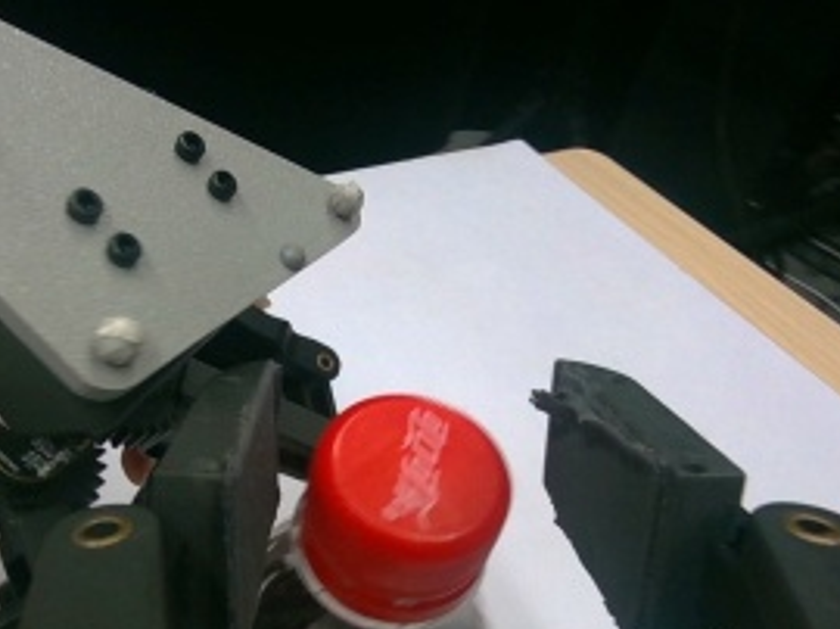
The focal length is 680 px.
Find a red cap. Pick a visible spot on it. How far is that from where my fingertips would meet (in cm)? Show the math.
Where the fingertips would meet: pixel (406, 425), depth ≈ 11.2 cm
Red cap: pixel (406, 499), depth ≈ 8.9 cm
Ahead = object depth - fingertip depth = 8.9 - 11.2 = -2.3 cm
Right of the fingertips ≈ -0.2 cm
Down from the fingertips ≈ 0.8 cm
Distance = sqrt(ahead^2 + right^2 + down^2) = sqrt((-2.3)^2 + (-0.2)^2 + 0.8^2) = 2.4 cm
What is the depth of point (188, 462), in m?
0.090
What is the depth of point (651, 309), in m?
0.449
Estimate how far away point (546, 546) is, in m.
0.321
